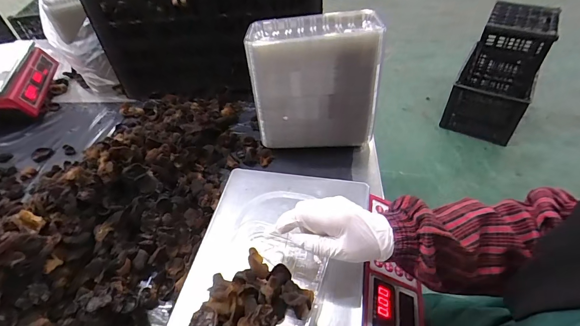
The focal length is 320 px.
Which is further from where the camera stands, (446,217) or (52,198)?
(52,198)

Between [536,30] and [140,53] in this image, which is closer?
[140,53]

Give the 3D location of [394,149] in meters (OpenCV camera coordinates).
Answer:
(0.609, -0.081, 1.891)

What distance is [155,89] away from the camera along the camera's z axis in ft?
3.067

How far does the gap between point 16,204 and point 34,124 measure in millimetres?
382

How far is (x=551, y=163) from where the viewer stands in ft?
5.779

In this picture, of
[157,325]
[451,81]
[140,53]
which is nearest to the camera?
[157,325]

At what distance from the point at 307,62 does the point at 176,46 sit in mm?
454

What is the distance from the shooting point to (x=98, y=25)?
2.613 feet

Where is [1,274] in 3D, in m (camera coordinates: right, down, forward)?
(-0.390, 0.151, 0.425)

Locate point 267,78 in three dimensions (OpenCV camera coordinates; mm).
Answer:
(-41, -154, 584)

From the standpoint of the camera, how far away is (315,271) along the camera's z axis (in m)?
0.397

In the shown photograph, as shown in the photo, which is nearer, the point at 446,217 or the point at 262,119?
the point at 446,217

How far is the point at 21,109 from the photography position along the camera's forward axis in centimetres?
84.7

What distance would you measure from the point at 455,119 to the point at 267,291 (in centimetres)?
191.4

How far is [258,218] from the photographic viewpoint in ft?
1.557

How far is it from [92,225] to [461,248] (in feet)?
1.809

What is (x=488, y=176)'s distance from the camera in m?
1.747

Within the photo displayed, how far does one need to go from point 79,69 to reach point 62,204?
0.561 metres

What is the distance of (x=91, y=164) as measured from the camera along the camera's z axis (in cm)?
58.6

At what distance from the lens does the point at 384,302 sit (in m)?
0.415

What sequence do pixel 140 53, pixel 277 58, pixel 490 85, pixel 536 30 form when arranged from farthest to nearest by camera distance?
pixel 490 85, pixel 536 30, pixel 140 53, pixel 277 58
